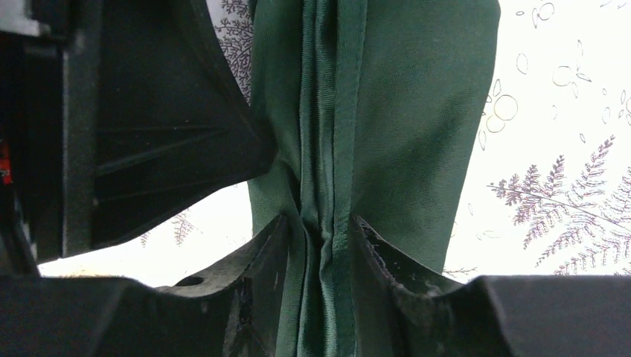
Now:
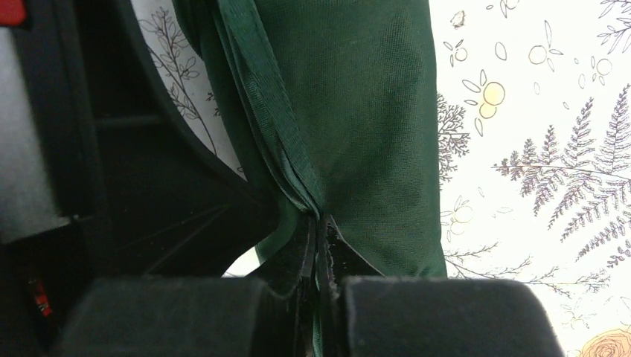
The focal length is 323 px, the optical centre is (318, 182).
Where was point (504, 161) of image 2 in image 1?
[502, 182]
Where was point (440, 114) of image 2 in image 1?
hidden
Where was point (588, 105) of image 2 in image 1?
[608, 143]
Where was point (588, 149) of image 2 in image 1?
[597, 190]
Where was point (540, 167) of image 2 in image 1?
[540, 198]
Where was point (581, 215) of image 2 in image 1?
[575, 260]
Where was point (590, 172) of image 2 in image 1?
[594, 217]
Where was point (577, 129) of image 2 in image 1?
[589, 167]
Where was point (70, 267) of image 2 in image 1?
moved
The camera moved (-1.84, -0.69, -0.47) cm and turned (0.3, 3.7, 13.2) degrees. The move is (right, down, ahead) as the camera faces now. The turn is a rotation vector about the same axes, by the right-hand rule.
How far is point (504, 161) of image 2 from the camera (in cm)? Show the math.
In image 1: (502, 182)
Lens distortion: small
With the camera's turn undone = (502, 182) rotated by (-0.3, -3.7, -13.2) degrees = (471, 145)
Parallax in x = 471 - 504 = -33 px
Pixels from centre = 471 - 318 = 153 px
Depth = (focal length × move right - pixels from centre × move ahead) / parallax = (323 × (-1.84) - 153 × (-0.47)) / (-33) = (-594.32 - (-71.91)) / (-33) = -522.41 / (-33) = 15.8 cm
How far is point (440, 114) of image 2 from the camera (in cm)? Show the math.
In image 1: hidden, so can't triangulate
Depth by eye ≈ 14.6 cm
